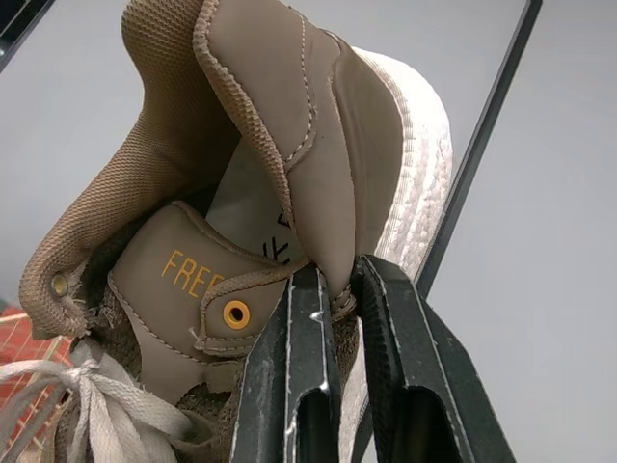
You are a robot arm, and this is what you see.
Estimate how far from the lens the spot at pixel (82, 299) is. Around 12 cm.
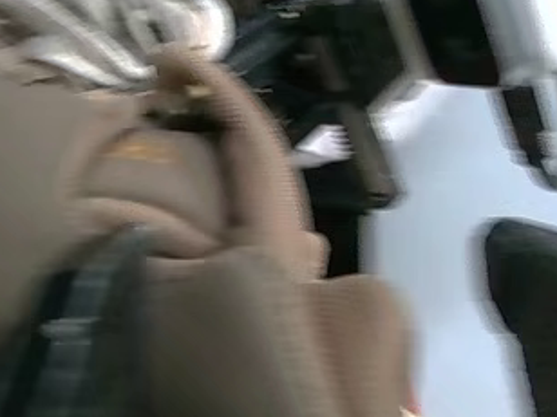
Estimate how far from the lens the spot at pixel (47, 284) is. Around 8 cm.
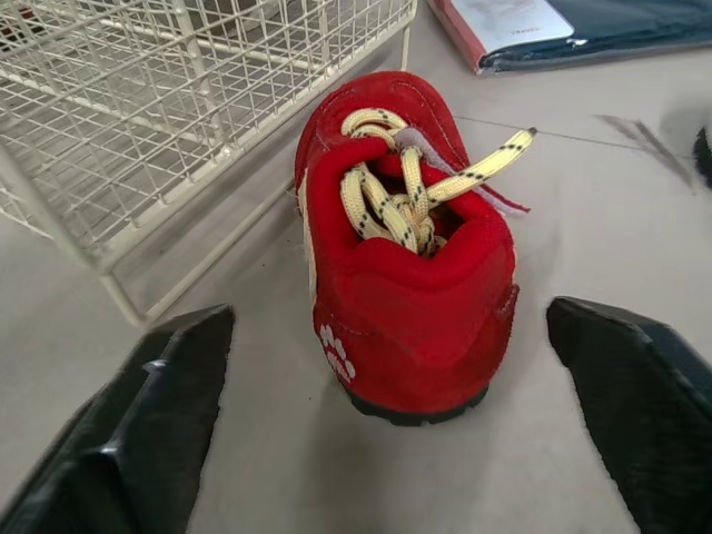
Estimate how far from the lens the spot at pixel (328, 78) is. Around 19 cm.
